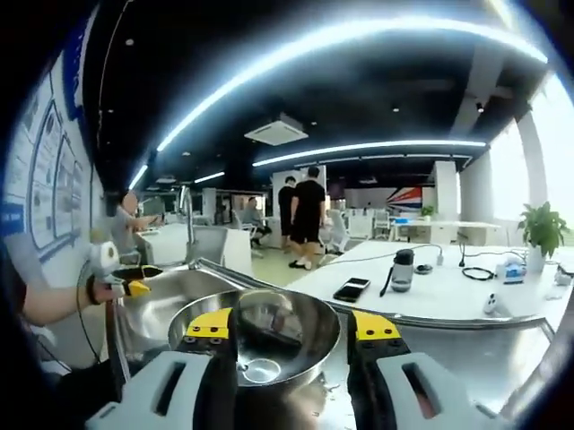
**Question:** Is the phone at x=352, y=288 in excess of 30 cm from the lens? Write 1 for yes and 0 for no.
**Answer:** 1

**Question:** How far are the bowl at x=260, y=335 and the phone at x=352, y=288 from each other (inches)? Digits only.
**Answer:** 15.6

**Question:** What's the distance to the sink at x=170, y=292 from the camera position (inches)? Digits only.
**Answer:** 22.6

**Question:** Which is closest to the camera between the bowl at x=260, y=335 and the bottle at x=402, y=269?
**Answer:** bowl

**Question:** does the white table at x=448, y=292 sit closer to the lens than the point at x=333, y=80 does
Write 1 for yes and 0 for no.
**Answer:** 1

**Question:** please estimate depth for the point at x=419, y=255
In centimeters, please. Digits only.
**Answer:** 87.8

